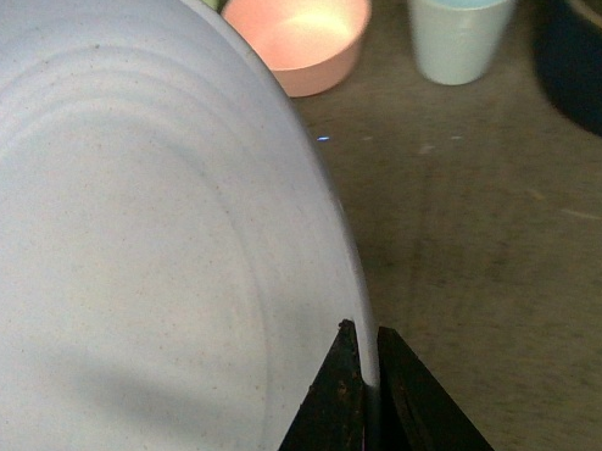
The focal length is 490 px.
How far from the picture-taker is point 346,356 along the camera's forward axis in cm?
8.6

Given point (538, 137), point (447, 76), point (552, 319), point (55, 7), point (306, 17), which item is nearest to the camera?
point (55, 7)

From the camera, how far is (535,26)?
40.2 cm

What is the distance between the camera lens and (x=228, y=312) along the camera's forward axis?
0.405 ft

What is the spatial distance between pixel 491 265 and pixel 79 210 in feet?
0.83

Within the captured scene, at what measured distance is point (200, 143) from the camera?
128 mm

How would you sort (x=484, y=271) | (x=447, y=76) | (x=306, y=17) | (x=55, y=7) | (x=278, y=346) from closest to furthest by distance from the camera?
(x=278, y=346)
(x=55, y=7)
(x=484, y=271)
(x=447, y=76)
(x=306, y=17)

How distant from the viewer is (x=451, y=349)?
29.1cm

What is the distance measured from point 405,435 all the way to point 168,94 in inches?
4.13

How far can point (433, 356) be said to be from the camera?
29.1 centimetres

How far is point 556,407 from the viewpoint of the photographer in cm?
26.6

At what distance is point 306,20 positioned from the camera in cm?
43.2

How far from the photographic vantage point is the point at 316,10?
16.80 inches

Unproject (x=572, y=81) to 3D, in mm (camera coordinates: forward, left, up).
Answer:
(333, -189, 101)

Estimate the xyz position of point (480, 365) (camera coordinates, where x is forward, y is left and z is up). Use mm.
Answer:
(284, -107, -83)

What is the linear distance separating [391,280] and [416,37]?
19.1 centimetres

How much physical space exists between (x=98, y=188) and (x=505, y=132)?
309 mm

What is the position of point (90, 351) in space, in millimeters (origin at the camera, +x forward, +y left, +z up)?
(144, 62, -38)

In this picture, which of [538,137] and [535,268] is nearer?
[535,268]

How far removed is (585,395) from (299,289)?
0.24m

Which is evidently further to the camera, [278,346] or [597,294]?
[597,294]

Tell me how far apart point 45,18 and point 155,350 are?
0.331ft

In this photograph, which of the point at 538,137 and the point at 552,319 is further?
the point at 538,137
